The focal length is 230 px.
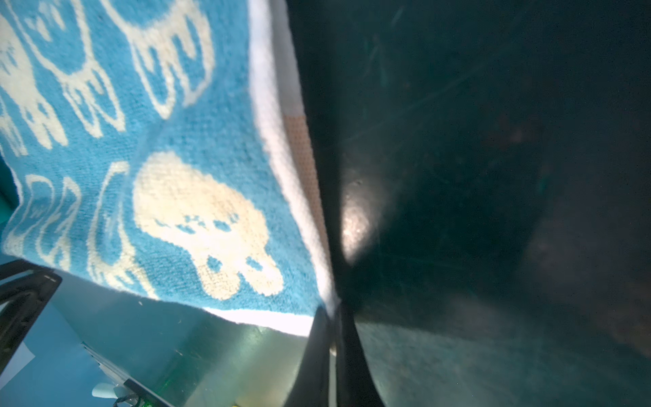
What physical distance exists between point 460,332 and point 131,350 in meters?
0.41

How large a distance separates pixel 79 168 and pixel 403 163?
16.8cm

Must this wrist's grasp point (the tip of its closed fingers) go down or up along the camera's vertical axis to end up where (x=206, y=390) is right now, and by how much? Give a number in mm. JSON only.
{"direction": "down", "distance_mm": 138}

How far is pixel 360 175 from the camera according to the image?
66 millimetres

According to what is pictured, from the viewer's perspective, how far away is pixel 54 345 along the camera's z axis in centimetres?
53.6

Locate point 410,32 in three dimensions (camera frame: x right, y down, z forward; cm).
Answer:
(1.8, -3.2, 4.8)

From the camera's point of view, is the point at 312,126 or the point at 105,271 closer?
the point at 312,126

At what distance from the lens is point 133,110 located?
88mm

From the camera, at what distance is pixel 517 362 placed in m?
0.07

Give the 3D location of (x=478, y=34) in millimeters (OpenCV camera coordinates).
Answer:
(30, -29, 44)

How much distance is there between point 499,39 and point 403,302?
0.07 m

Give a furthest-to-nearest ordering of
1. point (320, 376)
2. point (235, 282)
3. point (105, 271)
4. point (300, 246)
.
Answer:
point (105, 271) → point (235, 282) → point (300, 246) → point (320, 376)

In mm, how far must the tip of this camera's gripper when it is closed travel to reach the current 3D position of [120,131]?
114

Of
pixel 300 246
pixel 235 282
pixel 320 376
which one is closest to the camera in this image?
pixel 320 376

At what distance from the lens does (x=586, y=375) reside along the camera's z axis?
64mm

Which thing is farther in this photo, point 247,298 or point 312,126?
point 247,298

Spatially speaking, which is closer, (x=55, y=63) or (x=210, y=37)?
(x=210, y=37)

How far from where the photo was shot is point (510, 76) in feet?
0.15

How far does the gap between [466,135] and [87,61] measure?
134mm

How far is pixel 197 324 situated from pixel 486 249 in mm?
190

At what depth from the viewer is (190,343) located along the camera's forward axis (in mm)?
193

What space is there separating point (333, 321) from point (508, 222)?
6.2 cm

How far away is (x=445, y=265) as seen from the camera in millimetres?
67

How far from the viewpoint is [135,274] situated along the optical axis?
13.0 cm

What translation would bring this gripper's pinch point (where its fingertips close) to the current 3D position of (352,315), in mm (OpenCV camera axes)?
(11, -7, -9)

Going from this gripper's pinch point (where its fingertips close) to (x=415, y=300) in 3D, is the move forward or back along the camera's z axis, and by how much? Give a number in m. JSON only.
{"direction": "back", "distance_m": 0.017}

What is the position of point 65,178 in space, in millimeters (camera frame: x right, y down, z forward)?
(-155, -7, 136)
